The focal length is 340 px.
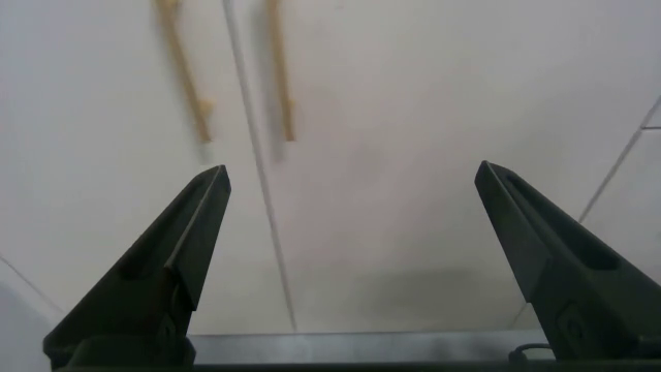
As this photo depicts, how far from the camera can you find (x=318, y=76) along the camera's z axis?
0.28 metres

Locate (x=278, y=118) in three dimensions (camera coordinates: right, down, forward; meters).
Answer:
(-0.046, -0.066, 0.310)

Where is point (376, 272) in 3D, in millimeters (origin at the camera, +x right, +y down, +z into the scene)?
(71, 121, 495)

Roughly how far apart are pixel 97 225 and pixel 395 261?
0.39 m

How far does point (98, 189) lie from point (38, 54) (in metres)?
0.15

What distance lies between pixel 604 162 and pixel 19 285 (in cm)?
78.9

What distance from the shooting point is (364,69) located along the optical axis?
0.917 ft

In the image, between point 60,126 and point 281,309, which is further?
point 281,309

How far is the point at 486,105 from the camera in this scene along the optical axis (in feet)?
1.01

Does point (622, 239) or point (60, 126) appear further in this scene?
point (622, 239)

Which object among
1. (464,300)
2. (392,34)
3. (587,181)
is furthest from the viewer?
(464,300)

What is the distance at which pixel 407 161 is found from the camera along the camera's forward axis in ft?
1.15

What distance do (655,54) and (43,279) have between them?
758mm

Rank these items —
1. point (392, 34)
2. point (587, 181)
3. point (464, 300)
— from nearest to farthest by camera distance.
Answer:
point (392, 34) → point (587, 181) → point (464, 300)

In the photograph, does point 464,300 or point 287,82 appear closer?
point 287,82

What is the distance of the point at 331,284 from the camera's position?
1.700 ft

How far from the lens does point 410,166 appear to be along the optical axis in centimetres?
35.6

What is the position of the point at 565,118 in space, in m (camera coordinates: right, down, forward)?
(0.229, -0.069, 0.319)

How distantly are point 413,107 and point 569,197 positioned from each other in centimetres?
24.5

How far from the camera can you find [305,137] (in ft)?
1.07

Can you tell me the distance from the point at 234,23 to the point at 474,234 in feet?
1.22

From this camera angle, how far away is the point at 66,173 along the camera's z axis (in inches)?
13.73

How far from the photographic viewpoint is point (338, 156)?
34.3 centimetres
